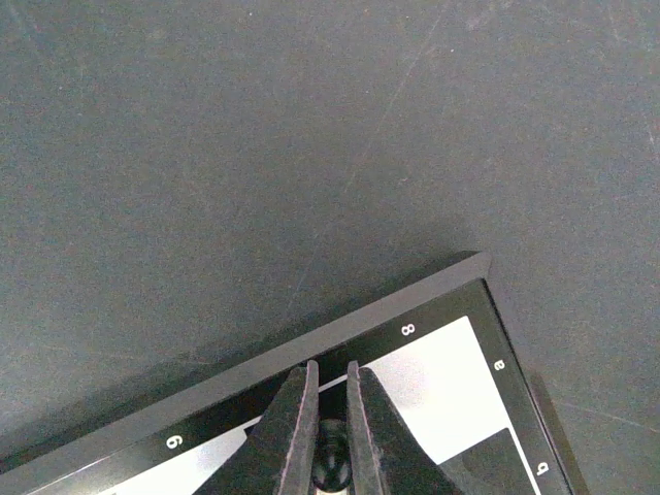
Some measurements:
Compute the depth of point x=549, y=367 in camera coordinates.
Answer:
12.9 cm.
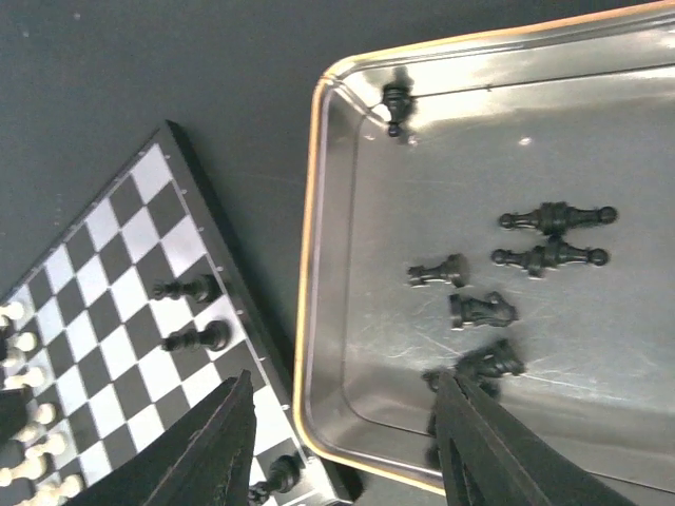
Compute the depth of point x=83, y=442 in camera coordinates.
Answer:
31.6 cm.
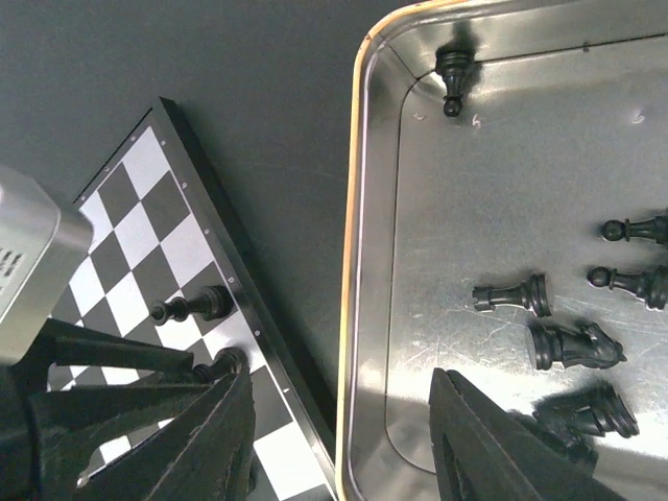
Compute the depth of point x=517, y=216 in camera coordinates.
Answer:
16.5 cm.
